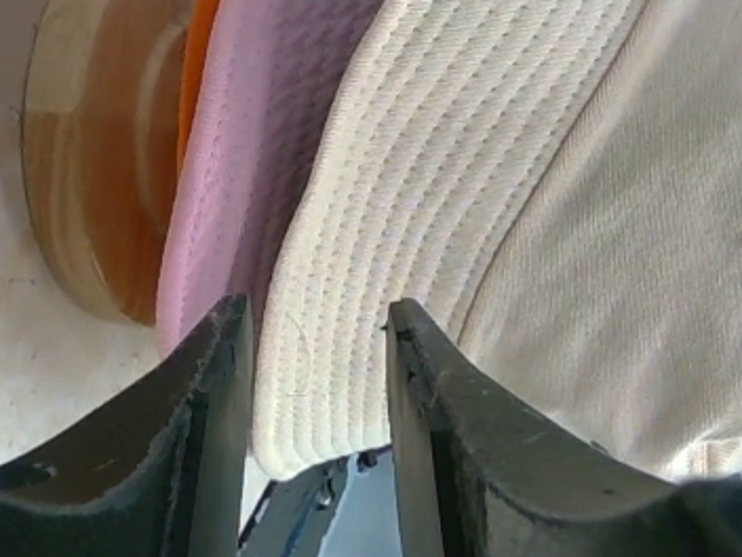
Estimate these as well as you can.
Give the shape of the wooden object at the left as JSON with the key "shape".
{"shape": "round"}
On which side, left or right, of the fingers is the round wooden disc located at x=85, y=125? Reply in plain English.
Measured against the claw, the round wooden disc located at x=85, y=125 lies left.
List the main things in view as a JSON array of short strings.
["cream fabric hat with stitched brim", "pink fabric item with stitching", "orange item edge", "round wooden object", "dark gripper jaws", "light-coloured surface"]
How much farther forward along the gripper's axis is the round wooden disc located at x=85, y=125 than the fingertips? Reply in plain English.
The forward offset of the round wooden disc located at x=85, y=125 from the gripper's fingertips along the gripper's axis is 10.3 centimeters.
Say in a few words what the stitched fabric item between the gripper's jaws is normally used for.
Wearing on the head, probably for sun shade
